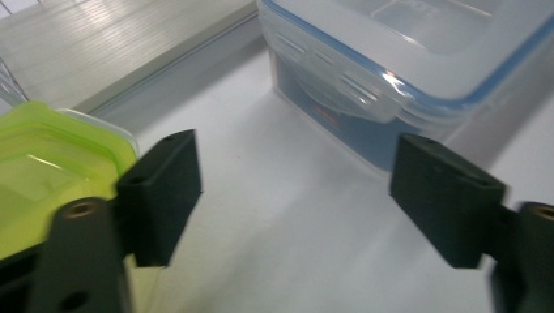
**Depth estimate for the point at (x=46, y=30), please. Reply in plain English.**
Looking through the camera, the point at (x=46, y=30) is about 233 mm away.

**Of the two, the point at (x=209, y=282) and the point at (x=179, y=202), which one is farther back? Reply in plain English.**
Between the point at (x=209, y=282) and the point at (x=179, y=202), the more distant from the lens is the point at (x=209, y=282).

**Does the point at (x=188, y=273) fall at a range of less than 300 mm from the camera? Yes or no?**
Yes.

**Tell me if the point at (x=416, y=294) is beyond 300 mm from the camera. Yes or no?**
No.

**What's the z-distance of the point at (x=226, y=110) from the camera? Reply in plain English.**
The camera sees the point at (x=226, y=110) at a depth of 197 mm.

**So how far away from us is the point at (x=239, y=128) in this picture? Reply in plain English.**
From where the picture was taken, the point at (x=239, y=128) is about 188 mm away.

